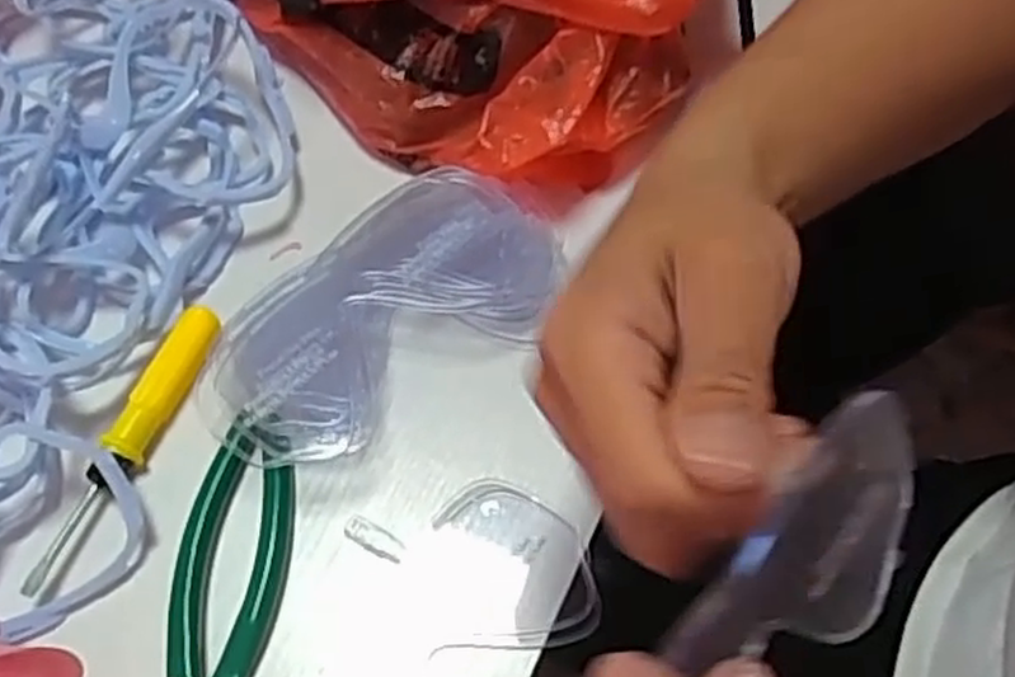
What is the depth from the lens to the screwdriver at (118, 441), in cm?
38.2
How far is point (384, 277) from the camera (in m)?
0.38
